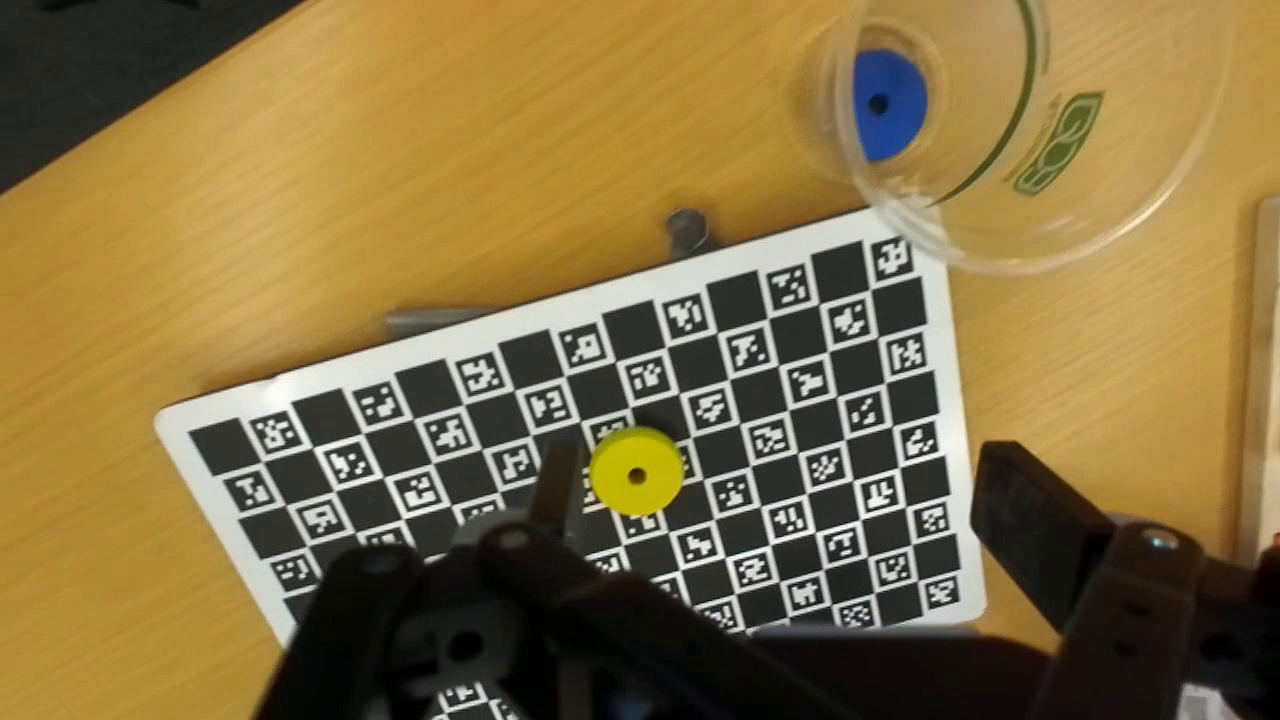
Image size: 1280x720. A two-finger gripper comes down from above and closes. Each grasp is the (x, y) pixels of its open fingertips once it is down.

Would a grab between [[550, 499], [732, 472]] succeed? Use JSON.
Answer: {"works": true}

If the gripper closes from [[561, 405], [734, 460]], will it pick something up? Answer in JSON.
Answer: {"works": false, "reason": "slips"}

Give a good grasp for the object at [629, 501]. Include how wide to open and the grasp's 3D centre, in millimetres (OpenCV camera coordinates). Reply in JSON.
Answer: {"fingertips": [[571, 482], [707, 453]], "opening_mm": 56, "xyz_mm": [-1, 41, 293]}

